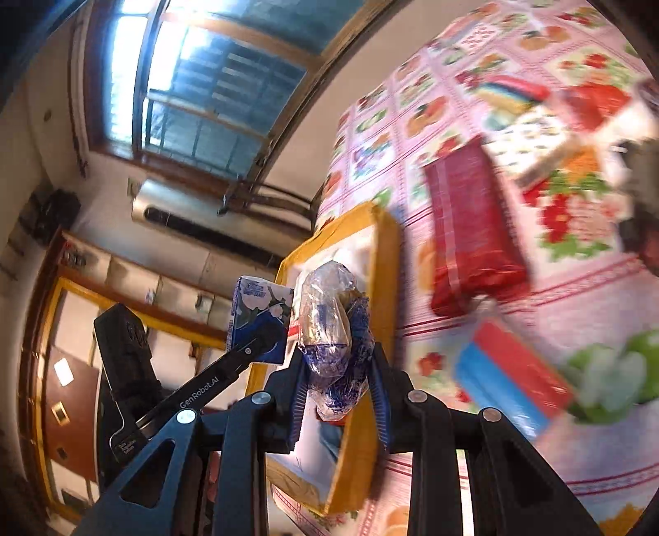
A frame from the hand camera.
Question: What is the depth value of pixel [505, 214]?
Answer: 0.16 meters

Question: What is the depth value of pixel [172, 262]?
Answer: 1.76 meters

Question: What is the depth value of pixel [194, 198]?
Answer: 1.67 meters

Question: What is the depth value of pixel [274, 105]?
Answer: 1.34 meters

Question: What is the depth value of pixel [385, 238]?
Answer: 0.25 meters

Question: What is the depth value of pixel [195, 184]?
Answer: 1.74 meters

